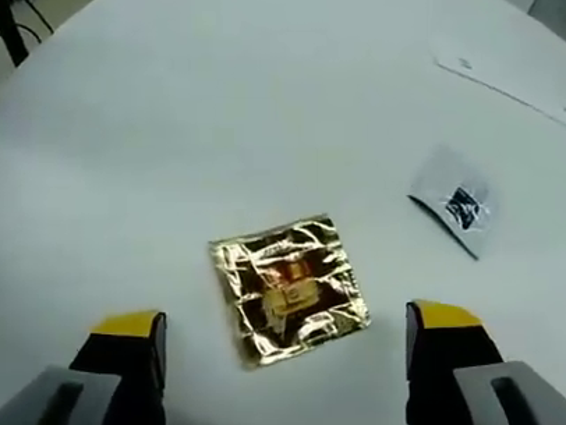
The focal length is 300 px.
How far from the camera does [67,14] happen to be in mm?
1517

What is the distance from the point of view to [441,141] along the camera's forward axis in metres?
0.19

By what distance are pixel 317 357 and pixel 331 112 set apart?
154 millimetres

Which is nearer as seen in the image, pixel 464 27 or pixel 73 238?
pixel 73 238

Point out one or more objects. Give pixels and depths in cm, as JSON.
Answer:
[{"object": "white table", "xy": [251, 48], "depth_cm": 22.2}, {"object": "gold foil sachet", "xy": [289, 287], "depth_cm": 13.9}, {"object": "small white sachet", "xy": [456, 201], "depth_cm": 16.8}]

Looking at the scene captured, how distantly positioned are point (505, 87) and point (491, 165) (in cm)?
15.4

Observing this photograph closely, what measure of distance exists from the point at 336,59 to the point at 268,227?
0.16 m

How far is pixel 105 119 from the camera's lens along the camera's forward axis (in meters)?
0.18

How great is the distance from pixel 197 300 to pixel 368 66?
0.22 meters

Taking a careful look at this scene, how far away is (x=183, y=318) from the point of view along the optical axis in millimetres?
128

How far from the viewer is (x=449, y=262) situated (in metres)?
0.15

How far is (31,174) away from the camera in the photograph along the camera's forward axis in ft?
0.50

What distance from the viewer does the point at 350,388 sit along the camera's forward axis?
119 mm

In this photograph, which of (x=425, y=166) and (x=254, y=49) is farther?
(x=254, y=49)

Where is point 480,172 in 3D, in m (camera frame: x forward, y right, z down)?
(0.183, 0.147, -0.025)

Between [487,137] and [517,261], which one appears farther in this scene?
[487,137]

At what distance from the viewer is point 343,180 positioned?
169 millimetres

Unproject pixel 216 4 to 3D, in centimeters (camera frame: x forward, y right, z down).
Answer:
(25.9, -7.5, -22.5)
